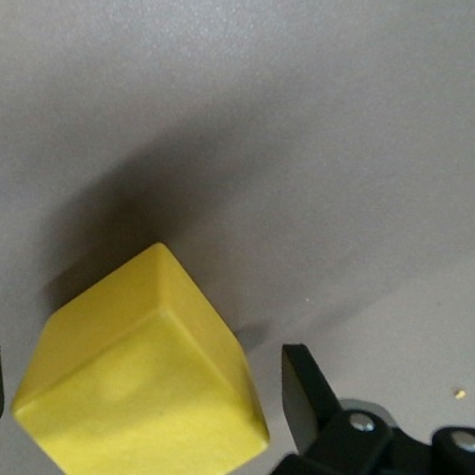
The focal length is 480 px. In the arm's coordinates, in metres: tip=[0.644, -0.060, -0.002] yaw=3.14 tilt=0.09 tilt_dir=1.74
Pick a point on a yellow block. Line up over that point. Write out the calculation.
Yellow block: at (137, 385)
Where the gripper would land: (142, 354)
Offset right in the picture ~ 0.001 m
Offset up in the picture ~ 0.019 m (measured in the arm's xy plane; from this camera angle, the point appears below the landing spot)
Picture right, in the arm's axes = (cos(yaw), sin(yaw)) = (cos(3.14), sin(3.14)) = (-1.000, 0.002)
Picture up, in the arm's axes = (-sin(yaw), cos(yaw)) = (-0.002, -1.000)
Move = offset right * picture right + offset up * picture up = 0.001 * (-1.000, 0.002) + 0.019 * (-0.002, -1.000) = (-0.001, -0.019) m
Goal = tip + move = (0.644, -0.060) + (-0.001, -0.019) = (0.643, -0.079) m
Distance to move = sqrt((-0.001)**2 + (-0.019)**2) = 0.019 m
Lined up to begin with (within 0.02 m)? 0.019 < 0.02, so yes
